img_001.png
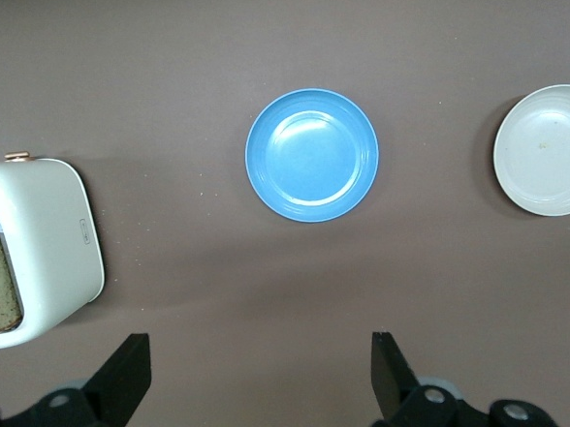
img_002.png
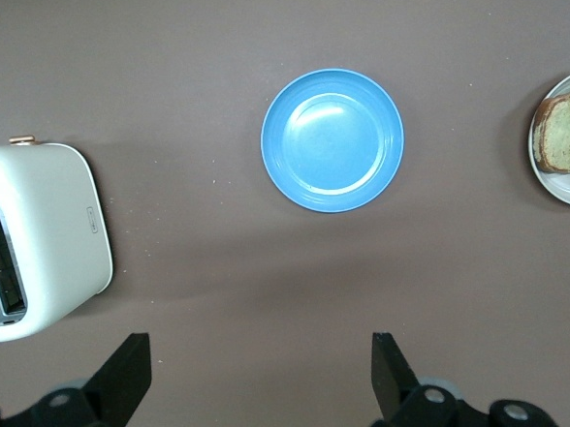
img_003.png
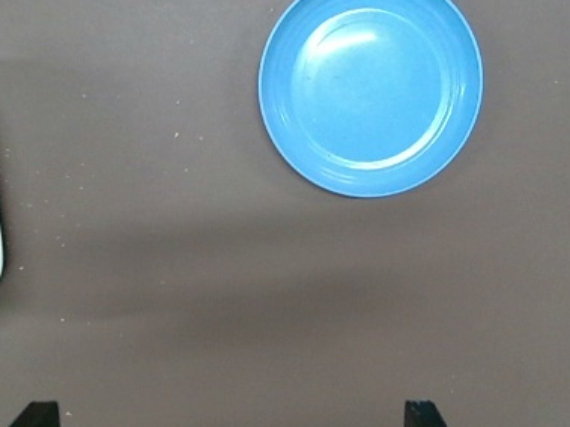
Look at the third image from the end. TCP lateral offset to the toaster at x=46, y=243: 29 centimeters left
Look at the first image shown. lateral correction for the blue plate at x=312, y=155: 5 centimeters right
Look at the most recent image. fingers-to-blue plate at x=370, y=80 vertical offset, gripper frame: 13 centimeters up
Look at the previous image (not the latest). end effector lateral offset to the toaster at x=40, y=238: 26 centimeters left
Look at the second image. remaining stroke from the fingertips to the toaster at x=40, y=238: 25 centimeters
